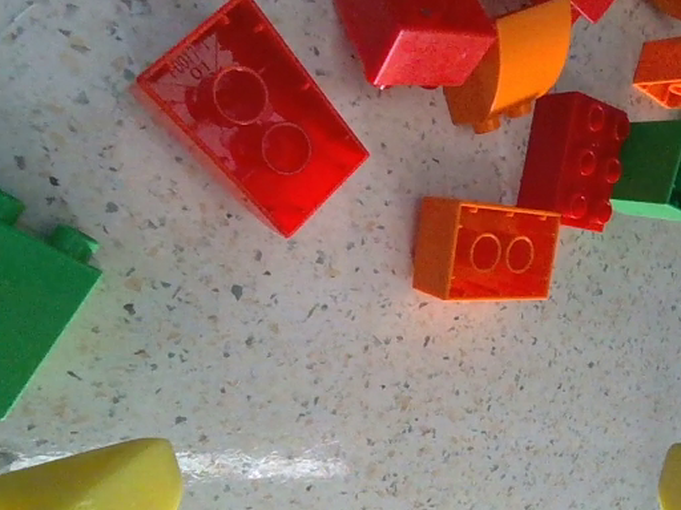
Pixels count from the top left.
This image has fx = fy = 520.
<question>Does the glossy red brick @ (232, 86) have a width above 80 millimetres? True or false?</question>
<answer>False</answer>
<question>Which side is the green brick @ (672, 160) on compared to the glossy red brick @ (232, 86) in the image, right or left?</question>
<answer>right</answer>
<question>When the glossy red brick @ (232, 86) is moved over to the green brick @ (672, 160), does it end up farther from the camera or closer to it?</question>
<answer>farther</answer>
